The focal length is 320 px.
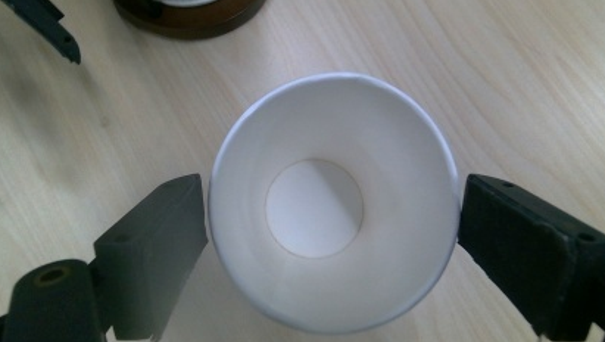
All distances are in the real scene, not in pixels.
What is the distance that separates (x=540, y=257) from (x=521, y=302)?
0.014m

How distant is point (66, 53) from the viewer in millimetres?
152

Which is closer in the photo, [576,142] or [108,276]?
[108,276]

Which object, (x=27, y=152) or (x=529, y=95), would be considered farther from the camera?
(x=529, y=95)

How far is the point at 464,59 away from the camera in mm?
208

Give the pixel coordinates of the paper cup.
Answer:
(333,205)

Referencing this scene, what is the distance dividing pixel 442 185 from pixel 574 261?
0.037 m

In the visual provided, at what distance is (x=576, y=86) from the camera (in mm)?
209

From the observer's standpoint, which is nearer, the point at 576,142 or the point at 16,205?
the point at 16,205

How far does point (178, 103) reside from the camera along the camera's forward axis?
19.4cm

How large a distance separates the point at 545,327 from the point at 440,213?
3.6 centimetres

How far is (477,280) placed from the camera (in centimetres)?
18.6

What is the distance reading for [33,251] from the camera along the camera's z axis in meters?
0.177

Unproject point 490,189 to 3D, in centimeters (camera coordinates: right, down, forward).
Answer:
(4.9, 0.5, 8.2)

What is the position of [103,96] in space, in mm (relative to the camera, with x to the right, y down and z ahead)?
(-120, -45, 193)

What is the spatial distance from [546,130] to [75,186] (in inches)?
11.41

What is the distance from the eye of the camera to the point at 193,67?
0.199m

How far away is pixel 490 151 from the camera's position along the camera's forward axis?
19.9cm
